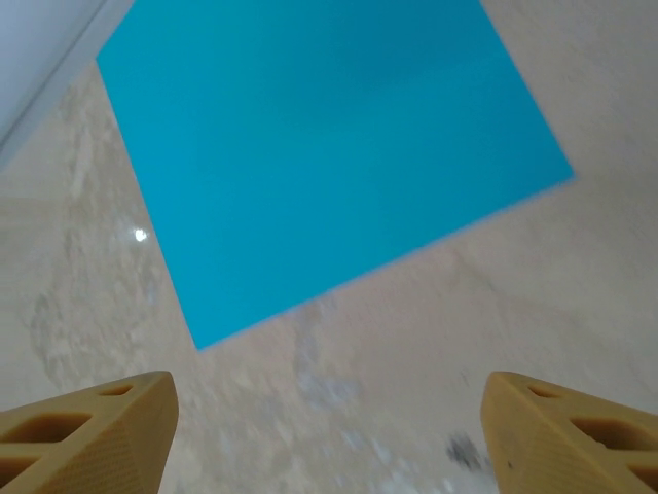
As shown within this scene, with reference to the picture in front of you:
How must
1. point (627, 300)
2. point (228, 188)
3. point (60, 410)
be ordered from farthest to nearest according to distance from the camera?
point (228, 188) > point (627, 300) > point (60, 410)

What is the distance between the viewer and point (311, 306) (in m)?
0.178

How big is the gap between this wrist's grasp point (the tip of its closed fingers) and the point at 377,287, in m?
0.071

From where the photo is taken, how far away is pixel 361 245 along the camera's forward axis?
16.2 cm

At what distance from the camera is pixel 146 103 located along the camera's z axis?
0.226 m

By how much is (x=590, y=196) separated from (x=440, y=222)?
46 millimetres

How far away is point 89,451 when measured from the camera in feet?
0.208

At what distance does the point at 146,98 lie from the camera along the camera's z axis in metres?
0.226

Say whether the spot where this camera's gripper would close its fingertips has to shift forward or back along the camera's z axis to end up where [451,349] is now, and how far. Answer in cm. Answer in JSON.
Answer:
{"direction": "forward", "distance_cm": 5.3}

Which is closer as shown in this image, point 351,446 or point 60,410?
point 60,410

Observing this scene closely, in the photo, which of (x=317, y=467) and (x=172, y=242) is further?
(x=172, y=242)

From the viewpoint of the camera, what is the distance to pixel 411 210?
0.492 ft

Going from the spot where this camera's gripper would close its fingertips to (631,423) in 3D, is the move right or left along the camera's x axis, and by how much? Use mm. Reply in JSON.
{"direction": "right", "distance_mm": 52}

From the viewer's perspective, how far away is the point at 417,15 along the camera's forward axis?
142mm

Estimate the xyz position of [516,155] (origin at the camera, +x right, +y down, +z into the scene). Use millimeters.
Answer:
(61, -28, 130)

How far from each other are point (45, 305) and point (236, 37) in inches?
10.29

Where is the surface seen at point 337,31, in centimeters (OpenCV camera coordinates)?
(0.4, -8.4, 15.9)

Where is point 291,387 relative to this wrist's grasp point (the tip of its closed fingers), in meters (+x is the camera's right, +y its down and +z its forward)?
(-0.017, 0.033, 0.095)

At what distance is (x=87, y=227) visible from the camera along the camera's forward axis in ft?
0.889

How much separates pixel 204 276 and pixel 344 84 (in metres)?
0.120

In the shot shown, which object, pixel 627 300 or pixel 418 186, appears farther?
pixel 418 186

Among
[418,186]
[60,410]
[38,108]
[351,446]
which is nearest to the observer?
[60,410]

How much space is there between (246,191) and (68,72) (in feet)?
0.579

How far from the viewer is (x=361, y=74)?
0.156 metres

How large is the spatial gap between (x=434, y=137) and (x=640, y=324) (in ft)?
0.279

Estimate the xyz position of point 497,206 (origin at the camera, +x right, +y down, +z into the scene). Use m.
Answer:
(0.057, -0.013, 0.134)

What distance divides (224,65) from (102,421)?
17.0 cm
